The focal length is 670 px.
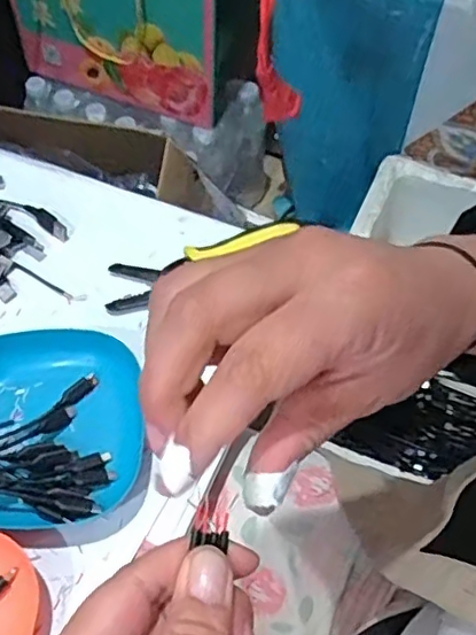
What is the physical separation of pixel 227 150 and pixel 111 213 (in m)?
0.56

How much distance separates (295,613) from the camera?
0.46 m

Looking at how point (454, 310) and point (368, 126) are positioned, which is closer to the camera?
point (454, 310)

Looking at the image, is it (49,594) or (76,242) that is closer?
(49,594)

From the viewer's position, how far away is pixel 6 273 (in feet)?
1.70

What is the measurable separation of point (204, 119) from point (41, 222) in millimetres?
525

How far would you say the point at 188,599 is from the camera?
0.645 feet

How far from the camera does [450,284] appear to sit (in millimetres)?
253

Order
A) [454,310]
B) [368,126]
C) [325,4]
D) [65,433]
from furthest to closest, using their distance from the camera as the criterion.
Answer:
[368,126]
[325,4]
[65,433]
[454,310]

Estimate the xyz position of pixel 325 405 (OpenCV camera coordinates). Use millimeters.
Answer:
(29, 30, 226)

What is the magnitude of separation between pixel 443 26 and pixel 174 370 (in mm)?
640

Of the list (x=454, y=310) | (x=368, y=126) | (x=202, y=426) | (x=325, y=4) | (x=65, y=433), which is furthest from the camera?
(x=368, y=126)

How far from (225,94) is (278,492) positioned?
872mm

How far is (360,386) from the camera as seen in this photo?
0.754 ft

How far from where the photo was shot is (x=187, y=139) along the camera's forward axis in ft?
3.38

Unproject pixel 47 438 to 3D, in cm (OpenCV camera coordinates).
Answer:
(-12.8, 8.1, 43.4)

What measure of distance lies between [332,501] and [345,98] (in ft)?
1.79

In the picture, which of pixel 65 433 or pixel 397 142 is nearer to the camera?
pixel 65 433

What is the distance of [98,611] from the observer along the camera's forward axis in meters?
0.19

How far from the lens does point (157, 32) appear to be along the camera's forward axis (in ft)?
3.06

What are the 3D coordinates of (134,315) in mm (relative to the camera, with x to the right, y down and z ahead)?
(-78, -1, 497)

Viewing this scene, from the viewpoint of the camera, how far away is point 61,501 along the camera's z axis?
1.322 feet

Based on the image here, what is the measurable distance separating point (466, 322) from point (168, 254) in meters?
0.31
